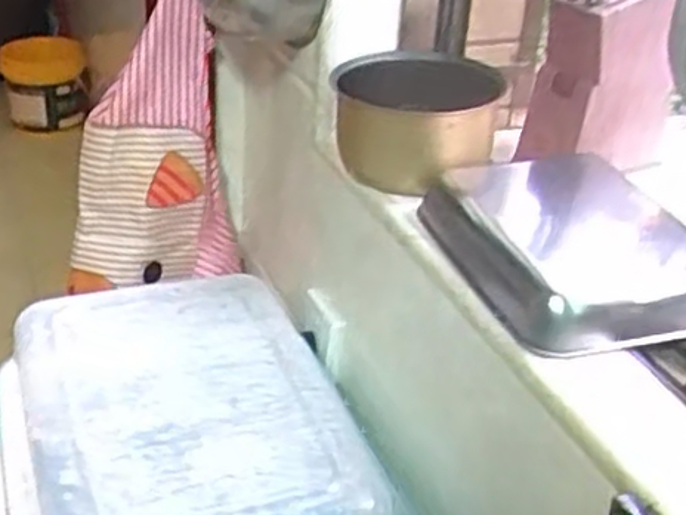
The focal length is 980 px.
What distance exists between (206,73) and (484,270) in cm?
54.2

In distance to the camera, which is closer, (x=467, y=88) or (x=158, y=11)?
(x=467, y=88)

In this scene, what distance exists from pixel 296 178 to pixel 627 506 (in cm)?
68.2

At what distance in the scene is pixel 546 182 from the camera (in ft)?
3.12

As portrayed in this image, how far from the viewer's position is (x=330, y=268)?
1.25 metres

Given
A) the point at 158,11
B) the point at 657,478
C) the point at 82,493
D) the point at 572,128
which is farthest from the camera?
the point at 158,11

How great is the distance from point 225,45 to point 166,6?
0.288 ft

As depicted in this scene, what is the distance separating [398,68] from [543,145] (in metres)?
0.18

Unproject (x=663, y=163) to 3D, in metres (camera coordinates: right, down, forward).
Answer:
(0.364, -0.107, 1.124)

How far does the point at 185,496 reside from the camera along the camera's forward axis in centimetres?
74.3

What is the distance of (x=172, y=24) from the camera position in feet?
3.84

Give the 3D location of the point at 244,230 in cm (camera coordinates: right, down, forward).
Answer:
(-13.4, -3.7, 132.8)

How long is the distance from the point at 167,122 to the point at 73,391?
49.9 cm

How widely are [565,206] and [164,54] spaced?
54.2 centimetres

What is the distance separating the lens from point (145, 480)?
75.4 cm

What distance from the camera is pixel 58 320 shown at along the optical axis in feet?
3.05

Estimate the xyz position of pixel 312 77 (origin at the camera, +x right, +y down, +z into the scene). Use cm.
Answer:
(-3.3, -19.5, 106.0)

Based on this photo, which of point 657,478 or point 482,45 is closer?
point 657,478

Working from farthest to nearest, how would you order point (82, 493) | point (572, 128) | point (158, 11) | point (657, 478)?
point (158, 11)
point (572, 128)
point (82, 493)
point (657, 478)

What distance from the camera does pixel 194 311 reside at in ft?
3.15

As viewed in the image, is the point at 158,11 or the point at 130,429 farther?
the point at 158,11

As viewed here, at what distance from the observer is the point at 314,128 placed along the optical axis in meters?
1.12

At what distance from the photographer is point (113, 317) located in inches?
37.33
